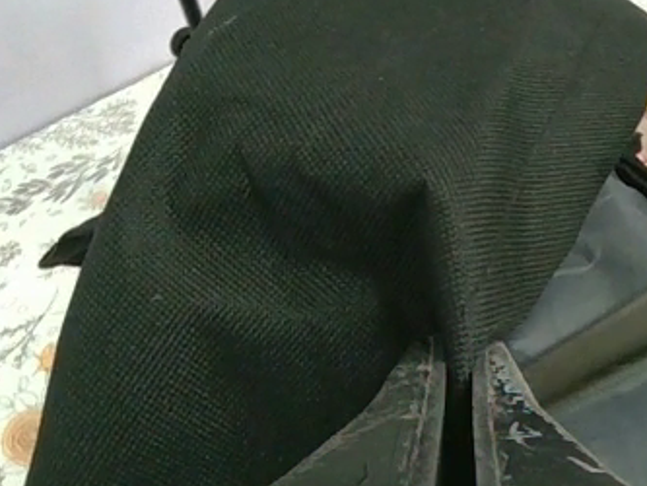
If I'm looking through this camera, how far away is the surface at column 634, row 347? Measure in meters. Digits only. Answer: 0.147
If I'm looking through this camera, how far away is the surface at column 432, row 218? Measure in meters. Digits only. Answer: 0.127
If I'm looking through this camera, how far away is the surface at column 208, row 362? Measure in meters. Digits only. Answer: 0.132
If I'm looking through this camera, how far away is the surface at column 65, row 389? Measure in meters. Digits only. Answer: 0.135
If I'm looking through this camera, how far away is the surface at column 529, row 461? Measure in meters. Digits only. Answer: 0.086
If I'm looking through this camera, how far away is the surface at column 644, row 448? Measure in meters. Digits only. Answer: 0.290
